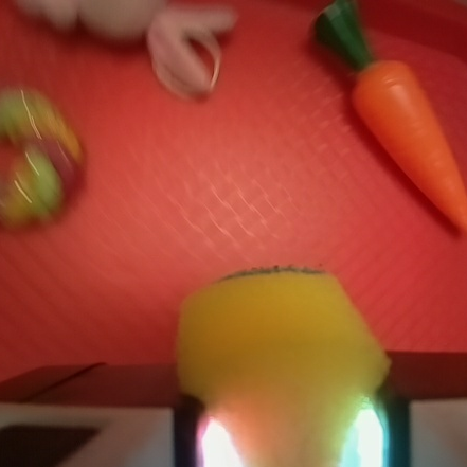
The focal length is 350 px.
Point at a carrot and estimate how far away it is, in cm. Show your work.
Location: (412, 127)
Edges: (373, 135), (428, 101)
Span in pixels = √((428 - 373)² + (135 - 101)²) = 65 px
Actual span ≈ 3.5 cm
Depth = focal length × actual span / span in pixels = 350 × 3.5 / 65 = 18.8 cm
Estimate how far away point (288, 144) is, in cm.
19.4
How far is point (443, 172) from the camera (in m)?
0.199
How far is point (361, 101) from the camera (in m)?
0.193
